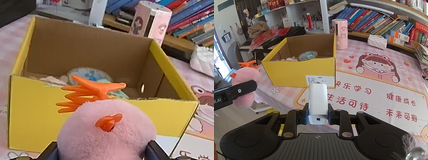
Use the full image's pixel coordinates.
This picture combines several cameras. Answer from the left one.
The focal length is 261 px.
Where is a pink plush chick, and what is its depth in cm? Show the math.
Position in the image: (107, 154)
Edges: (58, 148), (146, 145)
Apparent span = √((146 − 58)² + (148 − 145)²) = 88 px
Physical span ≈ 4.4 cm
Depth = focal length × physical span / apparent span = 261 × 4.4 / 88 = 13.1 cm
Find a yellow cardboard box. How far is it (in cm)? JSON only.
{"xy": [48, 119], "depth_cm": 30.9}
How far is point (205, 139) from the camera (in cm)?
46.4
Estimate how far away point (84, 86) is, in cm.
15.7
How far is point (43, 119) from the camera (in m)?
0.31
